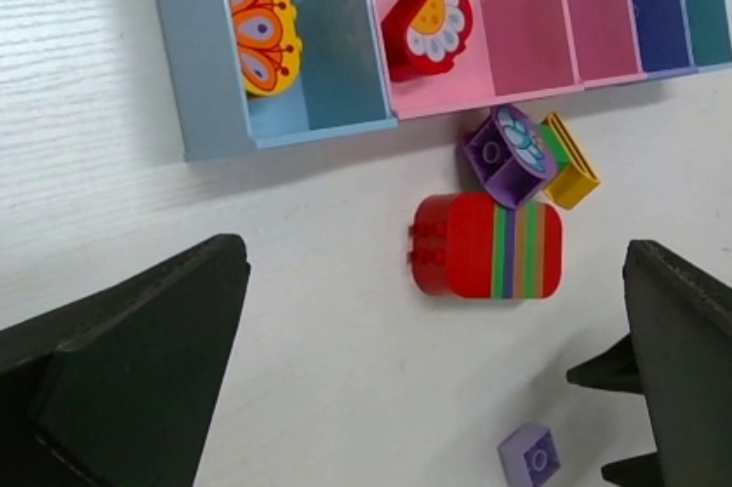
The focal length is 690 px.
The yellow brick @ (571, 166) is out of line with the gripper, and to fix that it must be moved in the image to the left.
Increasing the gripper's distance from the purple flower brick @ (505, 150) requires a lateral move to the left.
